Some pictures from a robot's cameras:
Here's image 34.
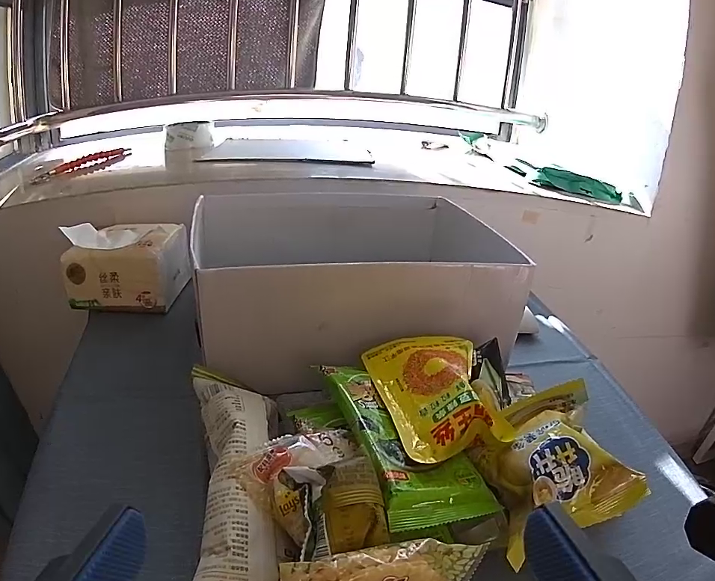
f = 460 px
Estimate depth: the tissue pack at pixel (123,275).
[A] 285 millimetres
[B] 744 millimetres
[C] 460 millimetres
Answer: C
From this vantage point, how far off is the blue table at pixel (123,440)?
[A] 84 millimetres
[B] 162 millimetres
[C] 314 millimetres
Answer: C
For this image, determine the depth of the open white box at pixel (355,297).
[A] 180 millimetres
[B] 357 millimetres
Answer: B
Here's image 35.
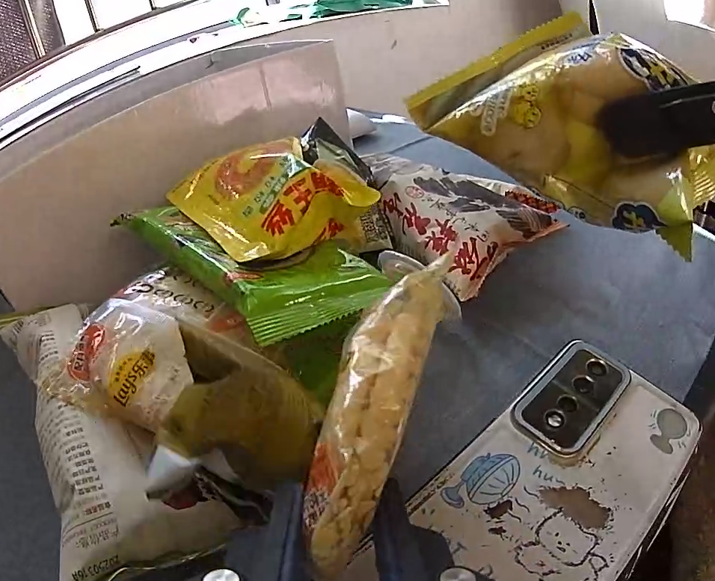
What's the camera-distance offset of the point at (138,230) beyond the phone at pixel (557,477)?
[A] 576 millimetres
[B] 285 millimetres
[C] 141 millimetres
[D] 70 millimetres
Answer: D
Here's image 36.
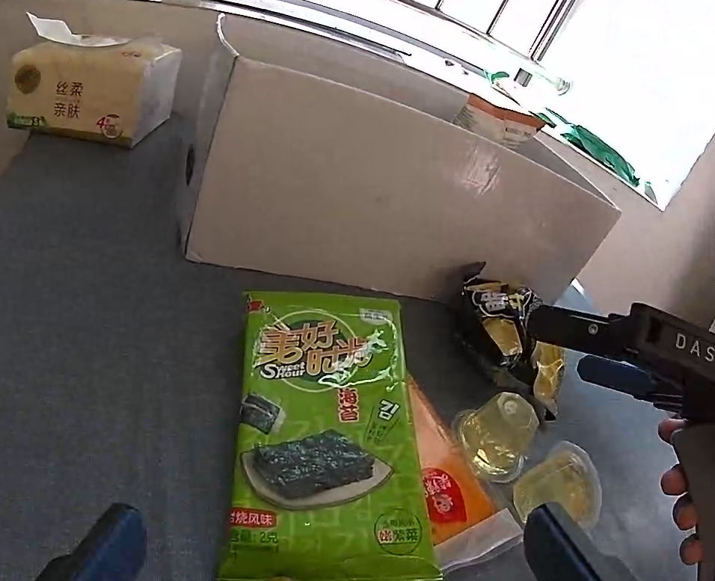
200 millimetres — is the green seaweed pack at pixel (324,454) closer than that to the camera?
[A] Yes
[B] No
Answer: A
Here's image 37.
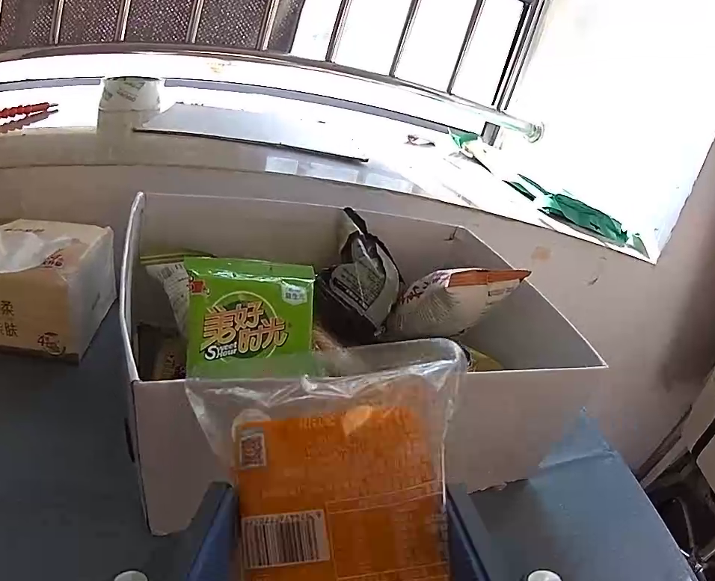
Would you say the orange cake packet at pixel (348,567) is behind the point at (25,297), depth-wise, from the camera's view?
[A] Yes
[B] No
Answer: B
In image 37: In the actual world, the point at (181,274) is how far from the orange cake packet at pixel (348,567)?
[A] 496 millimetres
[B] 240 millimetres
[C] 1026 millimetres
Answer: B
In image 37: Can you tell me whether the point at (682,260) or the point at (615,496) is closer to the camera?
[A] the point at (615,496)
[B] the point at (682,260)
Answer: A
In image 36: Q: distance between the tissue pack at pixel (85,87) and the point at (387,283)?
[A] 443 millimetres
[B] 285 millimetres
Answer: B
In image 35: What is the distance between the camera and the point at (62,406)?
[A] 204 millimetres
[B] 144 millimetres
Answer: B
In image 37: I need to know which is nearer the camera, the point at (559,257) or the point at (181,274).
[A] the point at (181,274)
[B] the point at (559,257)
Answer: A
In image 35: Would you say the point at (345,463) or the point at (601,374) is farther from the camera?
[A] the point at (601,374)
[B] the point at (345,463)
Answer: A
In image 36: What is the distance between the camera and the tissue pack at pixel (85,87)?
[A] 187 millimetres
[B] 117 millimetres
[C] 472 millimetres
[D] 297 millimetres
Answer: D
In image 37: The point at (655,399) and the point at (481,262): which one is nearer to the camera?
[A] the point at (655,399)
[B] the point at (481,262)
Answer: B
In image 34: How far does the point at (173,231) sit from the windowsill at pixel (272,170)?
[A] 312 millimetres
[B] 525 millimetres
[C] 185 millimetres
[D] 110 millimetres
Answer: C
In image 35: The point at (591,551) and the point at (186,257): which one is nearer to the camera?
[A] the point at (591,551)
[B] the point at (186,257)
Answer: A
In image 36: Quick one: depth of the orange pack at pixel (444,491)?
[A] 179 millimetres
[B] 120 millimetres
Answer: A
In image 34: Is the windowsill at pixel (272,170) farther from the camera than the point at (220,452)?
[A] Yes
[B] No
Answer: A
